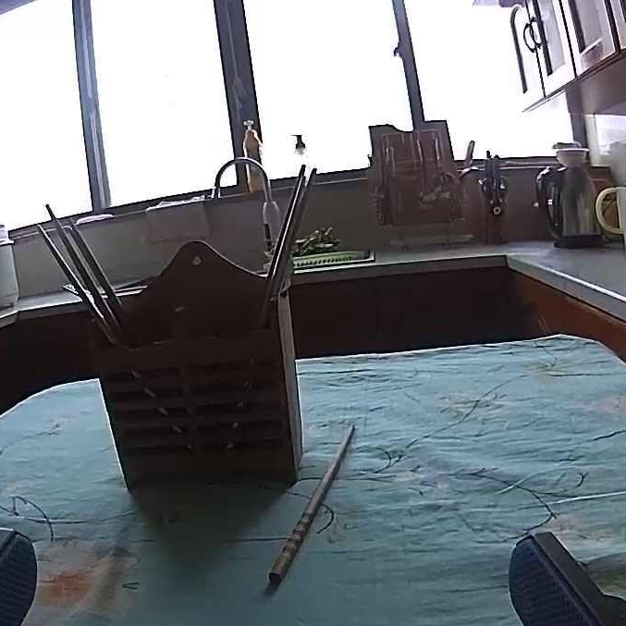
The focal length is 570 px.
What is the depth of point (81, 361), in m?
1.626
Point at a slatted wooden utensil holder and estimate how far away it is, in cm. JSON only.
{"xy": [198, 407], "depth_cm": 42.7}
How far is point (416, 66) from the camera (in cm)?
191.4
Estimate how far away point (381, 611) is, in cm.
26.5
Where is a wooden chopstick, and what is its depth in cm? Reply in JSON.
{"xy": [311, 511], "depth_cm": 37.3}
